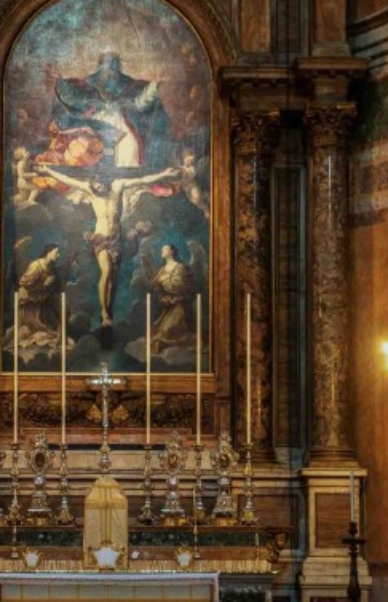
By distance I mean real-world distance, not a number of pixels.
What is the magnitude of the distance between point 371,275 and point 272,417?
2.45 meters

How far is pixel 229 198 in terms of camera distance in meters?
31.3

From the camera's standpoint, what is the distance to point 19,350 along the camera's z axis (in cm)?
3089

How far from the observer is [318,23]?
103 feet

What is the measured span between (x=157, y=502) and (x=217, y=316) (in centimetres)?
286

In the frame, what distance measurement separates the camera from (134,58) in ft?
105

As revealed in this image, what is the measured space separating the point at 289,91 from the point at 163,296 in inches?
135

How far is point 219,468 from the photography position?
95.9ft

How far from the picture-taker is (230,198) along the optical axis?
31.3m

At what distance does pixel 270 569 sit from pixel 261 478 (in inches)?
161

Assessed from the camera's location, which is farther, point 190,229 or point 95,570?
point 190,229

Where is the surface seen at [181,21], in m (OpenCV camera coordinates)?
(-0.19, -4.10, 31.92)

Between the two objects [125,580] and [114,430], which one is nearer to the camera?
[125,580]

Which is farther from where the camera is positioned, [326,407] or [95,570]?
[326,407]

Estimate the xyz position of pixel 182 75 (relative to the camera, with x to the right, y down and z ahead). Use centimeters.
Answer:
(-16, -329, 3179)

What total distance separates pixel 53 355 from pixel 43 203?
2.23 meters

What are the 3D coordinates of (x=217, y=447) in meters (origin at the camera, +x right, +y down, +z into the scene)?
(0.33, 2.03, 30.20)

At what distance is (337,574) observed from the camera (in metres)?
29.7

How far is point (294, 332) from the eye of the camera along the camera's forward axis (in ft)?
102

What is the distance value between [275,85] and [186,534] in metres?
7.24

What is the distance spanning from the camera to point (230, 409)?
30.9 m
